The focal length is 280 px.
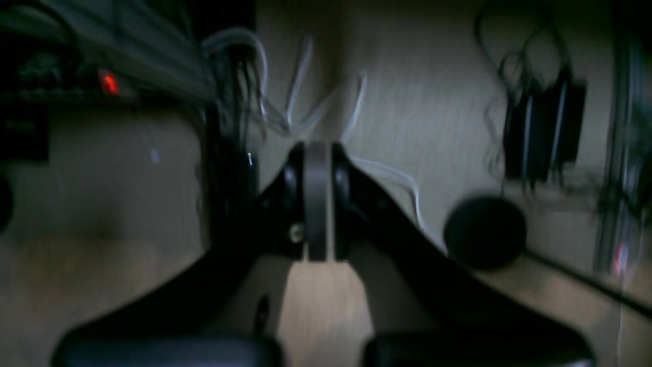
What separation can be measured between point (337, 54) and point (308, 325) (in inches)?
16.21

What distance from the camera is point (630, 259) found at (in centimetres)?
45.8

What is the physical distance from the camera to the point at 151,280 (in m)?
0.418

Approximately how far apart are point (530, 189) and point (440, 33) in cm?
27.9

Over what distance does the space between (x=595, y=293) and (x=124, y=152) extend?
0.776 metres

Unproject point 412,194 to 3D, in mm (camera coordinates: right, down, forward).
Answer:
(132, 17, 427)

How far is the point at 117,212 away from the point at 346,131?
349 mm

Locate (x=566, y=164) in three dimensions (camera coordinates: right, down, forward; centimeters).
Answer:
(38.0, -3.1, 43.9)

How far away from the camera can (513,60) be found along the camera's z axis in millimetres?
417

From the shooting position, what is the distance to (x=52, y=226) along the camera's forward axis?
15.48 inches

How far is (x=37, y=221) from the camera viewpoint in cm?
39.0

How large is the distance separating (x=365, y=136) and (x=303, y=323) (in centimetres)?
30.7

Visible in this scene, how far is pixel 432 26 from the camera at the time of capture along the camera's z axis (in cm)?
40.0

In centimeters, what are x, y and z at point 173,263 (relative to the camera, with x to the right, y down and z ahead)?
(-23.0, 12.0, 41.9)

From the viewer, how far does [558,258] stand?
45.6cm

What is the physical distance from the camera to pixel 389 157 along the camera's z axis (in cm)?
41.7

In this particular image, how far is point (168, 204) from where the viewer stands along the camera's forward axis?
1.326ft

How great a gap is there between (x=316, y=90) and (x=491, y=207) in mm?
326
